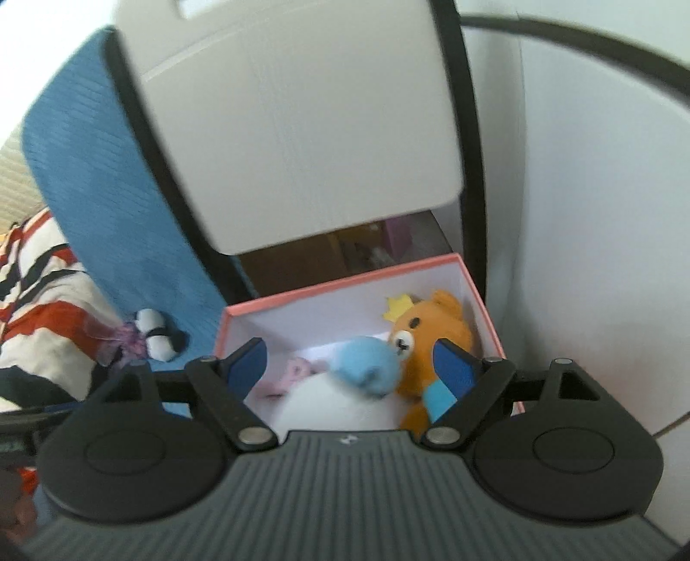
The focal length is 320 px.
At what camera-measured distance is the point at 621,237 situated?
0.593 feet

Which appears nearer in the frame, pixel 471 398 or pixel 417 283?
pixel 471 398

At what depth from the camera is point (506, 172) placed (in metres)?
0.382

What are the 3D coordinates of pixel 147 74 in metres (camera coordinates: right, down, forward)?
(-0.195, -0.186, 0.220)

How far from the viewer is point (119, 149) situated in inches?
12.75

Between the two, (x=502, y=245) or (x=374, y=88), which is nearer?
(x=374, y=88)

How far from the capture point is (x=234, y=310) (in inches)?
14.98

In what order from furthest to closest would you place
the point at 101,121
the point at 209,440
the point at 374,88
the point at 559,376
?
the point at 101,121 > the point at 374,88 > the point at 559,376 > the point at 209,440

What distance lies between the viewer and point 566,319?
30.3 centimetres

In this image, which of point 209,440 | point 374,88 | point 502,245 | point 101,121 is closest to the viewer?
point 209,440

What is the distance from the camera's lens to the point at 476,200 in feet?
0.999

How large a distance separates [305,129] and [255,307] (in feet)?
0.719

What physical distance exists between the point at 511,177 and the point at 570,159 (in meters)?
0.143

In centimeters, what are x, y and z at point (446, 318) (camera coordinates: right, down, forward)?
(9.6, 5.0, 29.8)

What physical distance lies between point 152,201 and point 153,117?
16.6 cm

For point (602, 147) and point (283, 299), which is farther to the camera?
point (283, 299)

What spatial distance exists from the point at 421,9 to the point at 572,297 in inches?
12.66

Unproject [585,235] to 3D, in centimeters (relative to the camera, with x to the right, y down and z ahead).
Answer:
(22.4, -3.0, 24.0)

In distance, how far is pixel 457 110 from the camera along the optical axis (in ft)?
0.815

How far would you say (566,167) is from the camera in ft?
0.807

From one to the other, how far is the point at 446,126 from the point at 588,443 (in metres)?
0.275

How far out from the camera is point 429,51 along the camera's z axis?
21.8 cm

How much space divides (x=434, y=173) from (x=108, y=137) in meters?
0.415
